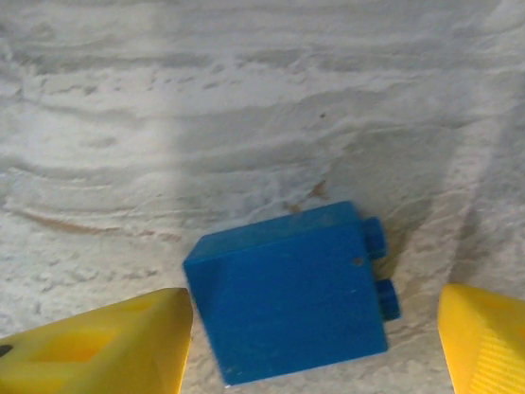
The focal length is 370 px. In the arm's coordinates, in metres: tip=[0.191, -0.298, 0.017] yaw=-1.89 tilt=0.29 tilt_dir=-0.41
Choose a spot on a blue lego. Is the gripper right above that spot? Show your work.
Blue lego: at (288, 291)
Spot straight below the gripper: (312, 307)
Offset right in the picture ≈ -0.005 m
Offset up in the picture ≈ 0.011 m
Picture right, in the arm's axes = (cos(yaw), sin(yaw)) = (cos(-1.89), sin(-1.89)) = (-0.314, -0.949)
Picture up, in the arm's axes = (-sin(yaw), cos(yaw)) = (0.949, -0.314)
Move = offset right · picture right + offset up · picture up = -0.005 · (-0.314, -0.949) + 0.011 · (0.949, -0.314) = (0.012, 0.001) m
Target = tip + move = (0.191, -0.298) + (0.012, 0.001) = (0.203, -0.297) m
Distance to move = √(0.012² + 0.001²) = 0.012 m
Lined up (within 0.02 m)? 0.012 < 0.02, so yes
